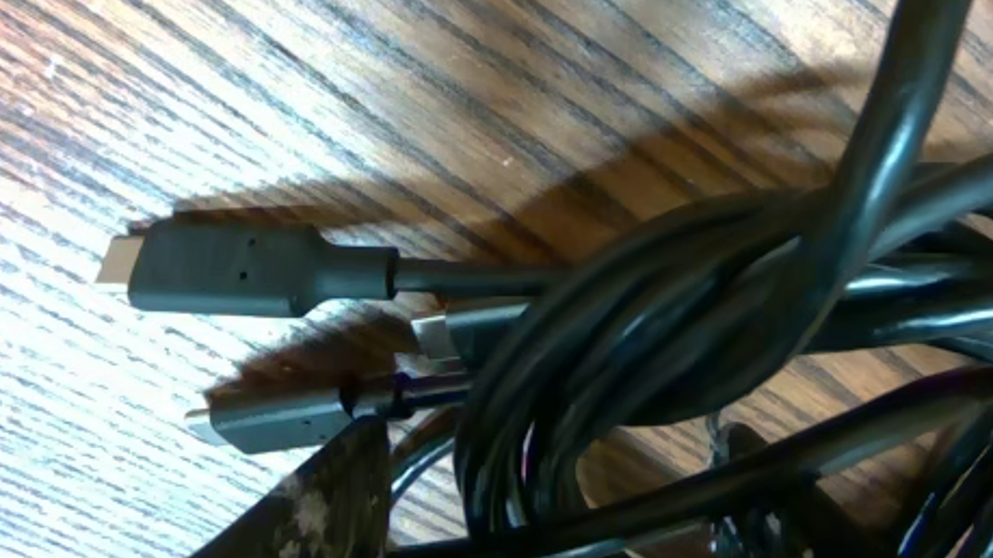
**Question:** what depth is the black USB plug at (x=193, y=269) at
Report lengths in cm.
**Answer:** approximately 9.5 centimetres

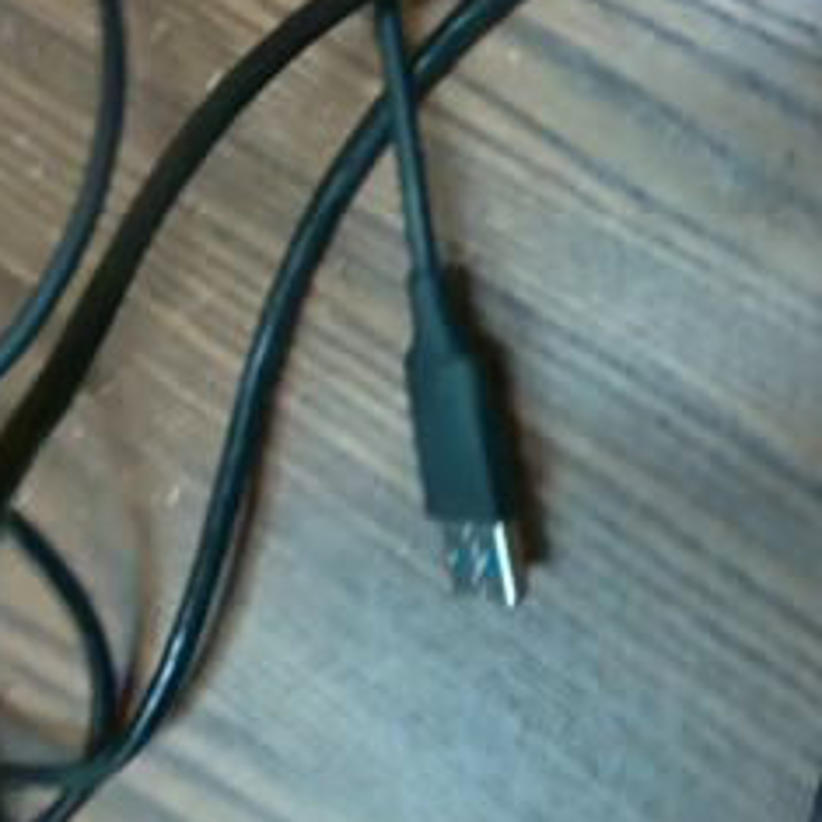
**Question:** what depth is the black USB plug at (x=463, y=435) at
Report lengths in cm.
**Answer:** approximately 16.2 centimetres

